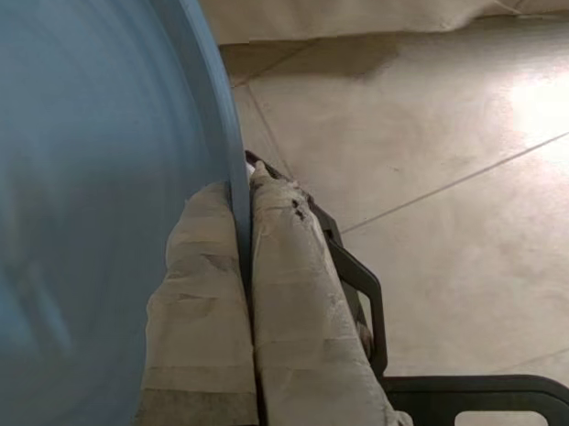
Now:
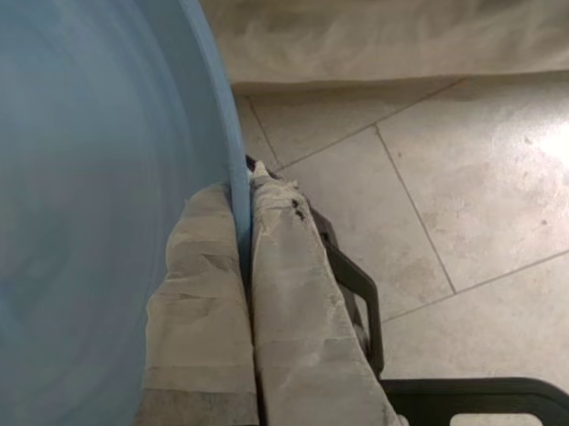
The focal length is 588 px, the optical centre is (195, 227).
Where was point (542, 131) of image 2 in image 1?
[394, 84]
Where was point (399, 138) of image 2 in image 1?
[267, 94]
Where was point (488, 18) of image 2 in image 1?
out of view
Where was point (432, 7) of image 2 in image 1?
out of view
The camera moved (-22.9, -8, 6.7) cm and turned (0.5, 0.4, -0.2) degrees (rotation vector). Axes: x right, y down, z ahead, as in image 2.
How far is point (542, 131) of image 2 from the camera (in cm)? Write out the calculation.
In image 1: (394, 84)
Lens distortion: small
Without the rotation = (394, 84) rotated by (-0.5, -0.4, 0.2) degrees = (390, 90)
Parallax in x = 390 - 542 = -152 px
Pixels from centre = 390 - 195 = 195 px
Depth = (focal length * move right - pixels from centre * move ahead) / parallax = (588 * (-22.9) - 195 * 6.7) / (-152) = (-13465.2 - 1306.5) / (-152) = -14771.7 / (-152) = 97.2 cm
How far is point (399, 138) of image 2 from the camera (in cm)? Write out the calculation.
In image 1: (267, 94)
Lens distortion: small
Without the rotation = (267, 94) rotated by (-0.5, -0.4, 0.2) degrees = (263, 100)
Parallax in x = 263 - 399 = -136 px
Pixels from centre = 263 - 195 = 68 px
Depth = (focal length * move right - pixels from centre * move ahead) / parallax = (588 * (-22.9) - 68 * 6.7) / (-136) = (-13465.2 - 455.6) / (-136) = -13920.8 / (-136) = 102.4 cm
